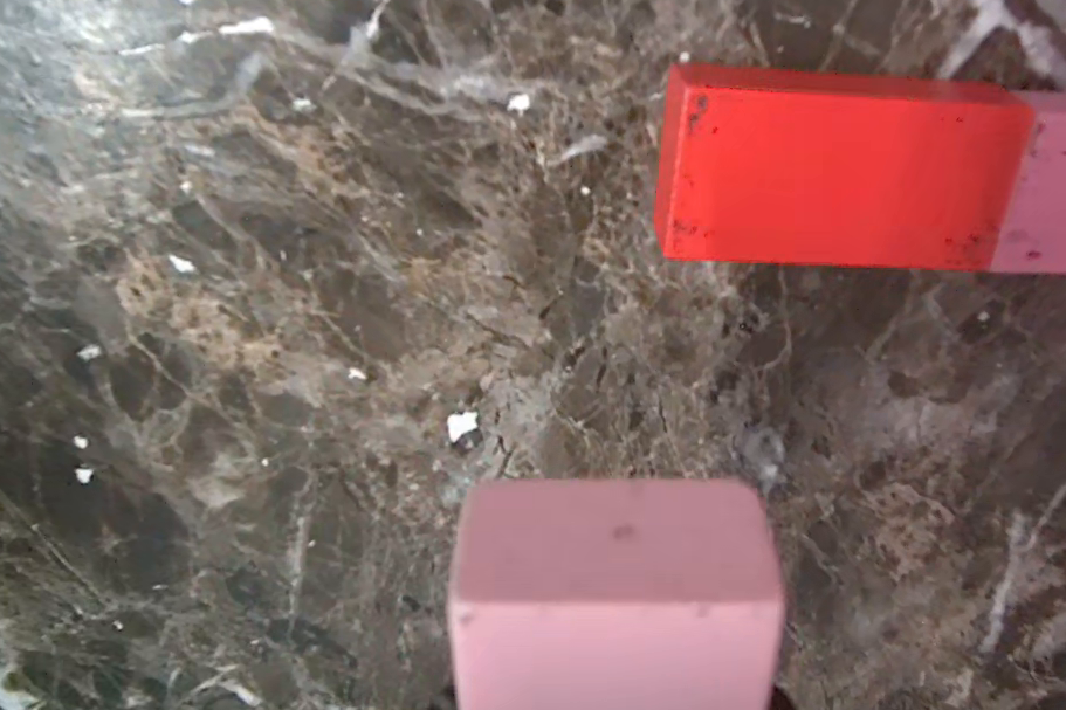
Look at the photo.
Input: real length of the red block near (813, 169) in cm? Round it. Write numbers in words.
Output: six centimetres
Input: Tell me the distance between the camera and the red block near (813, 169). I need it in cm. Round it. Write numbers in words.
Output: thirteen centimetres
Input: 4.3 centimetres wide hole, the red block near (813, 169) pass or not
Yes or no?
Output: yes
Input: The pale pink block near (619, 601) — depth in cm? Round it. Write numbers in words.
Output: seven centimetres
